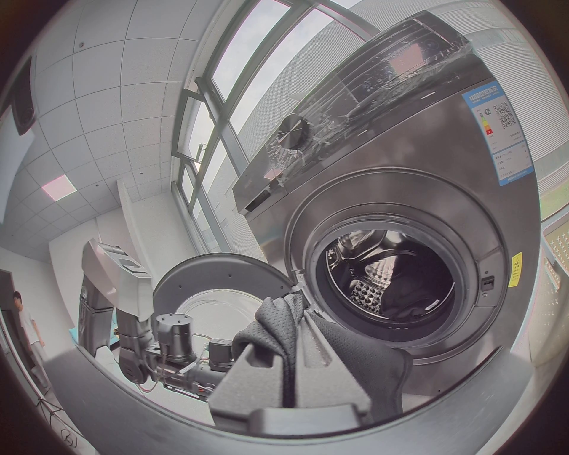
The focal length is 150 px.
Prompt: Estimate the distance between the camera and the spot at pixel [184, 185]. Measure in meters. Tell me briefly.
Response: Somewhere near 3.28 meters.

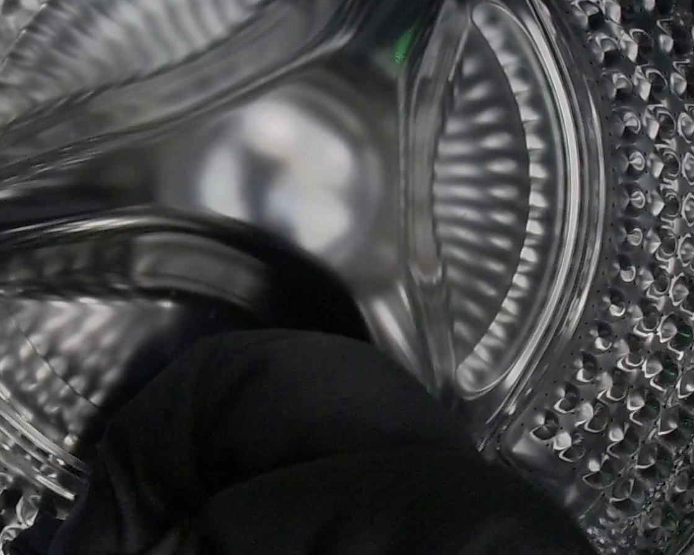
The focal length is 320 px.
Prompt: Estimate the distance between the camera and the spot at pixel [408, 70]. Measure in meters. Tell me briefly.
Response: Somewhere near 0.15 meters.

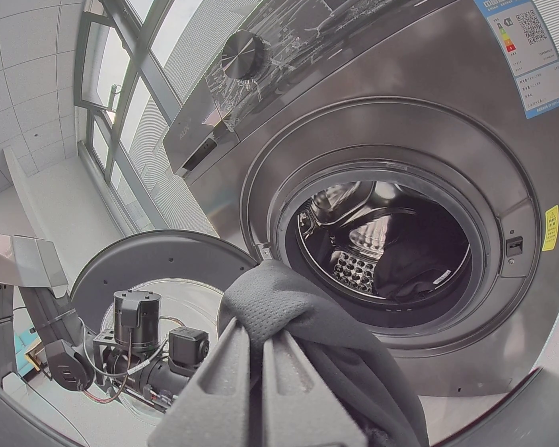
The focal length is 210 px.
Prompt: Estimate the distance between the camera and the spot at pixel [113, 201]. Measure in meters. Tell me briefly.
Response: Somewhere near 2.91 meters.

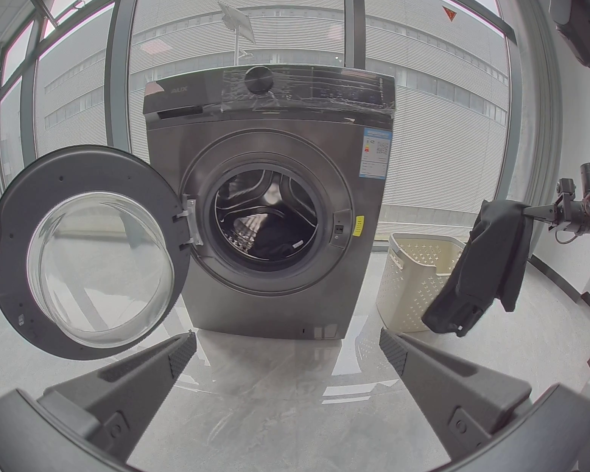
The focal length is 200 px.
Prompt: Estimate the distance between the camera and the spot at pixel [252, 100]. Measure in meters. Tell me briefly.
Response: Somewhere near 0.35 meters.

